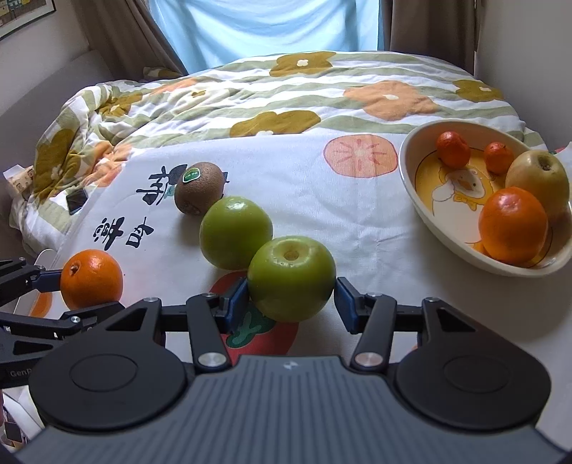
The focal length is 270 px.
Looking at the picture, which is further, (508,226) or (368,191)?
(368,191)

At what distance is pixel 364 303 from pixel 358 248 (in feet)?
0.345

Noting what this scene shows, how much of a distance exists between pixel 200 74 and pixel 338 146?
1.082 m

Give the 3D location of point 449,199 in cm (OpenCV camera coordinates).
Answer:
(14.6, -1.9, 21.1)

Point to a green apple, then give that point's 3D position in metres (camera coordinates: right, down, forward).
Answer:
[291,278], at (0.001, 0.027, 0.120)

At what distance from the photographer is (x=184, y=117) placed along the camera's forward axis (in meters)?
0.839

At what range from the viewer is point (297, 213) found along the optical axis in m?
0.234

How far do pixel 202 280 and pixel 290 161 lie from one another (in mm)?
155

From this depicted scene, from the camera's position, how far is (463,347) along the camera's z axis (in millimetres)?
53

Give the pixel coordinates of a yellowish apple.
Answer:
(538, 182)

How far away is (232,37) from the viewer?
1.244 m

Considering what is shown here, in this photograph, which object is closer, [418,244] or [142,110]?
[418,244]

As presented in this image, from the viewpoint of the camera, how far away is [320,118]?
2.205 feet

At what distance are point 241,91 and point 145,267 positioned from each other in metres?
0.864

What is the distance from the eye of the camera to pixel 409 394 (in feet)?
0.139

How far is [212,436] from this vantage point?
0.111ft

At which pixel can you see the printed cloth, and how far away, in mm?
[321, 199], 241 mm

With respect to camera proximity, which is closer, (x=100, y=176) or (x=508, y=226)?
(x=508, y=226)

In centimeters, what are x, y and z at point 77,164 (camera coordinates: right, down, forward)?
(-74.3, -19.7, 70.4)

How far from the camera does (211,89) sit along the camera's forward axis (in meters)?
0.934
